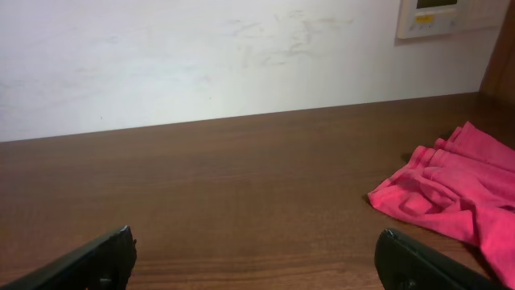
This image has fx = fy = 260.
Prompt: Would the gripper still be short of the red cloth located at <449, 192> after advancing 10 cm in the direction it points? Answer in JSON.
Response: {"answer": true}

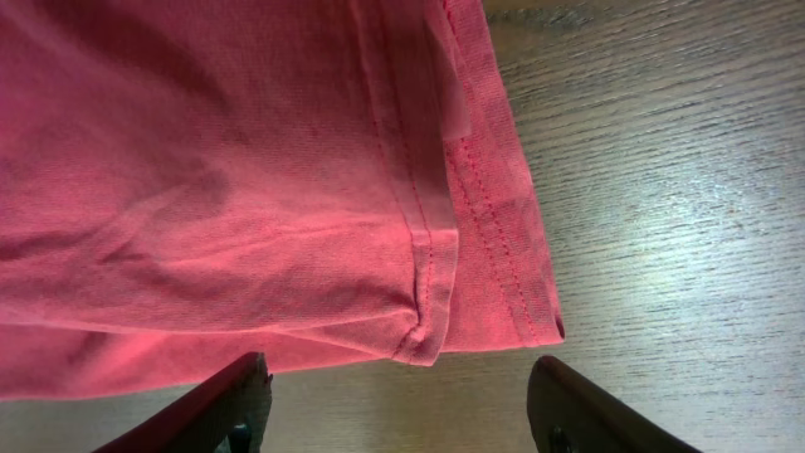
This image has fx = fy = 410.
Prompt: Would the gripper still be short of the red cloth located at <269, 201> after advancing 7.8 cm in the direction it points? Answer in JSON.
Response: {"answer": false}

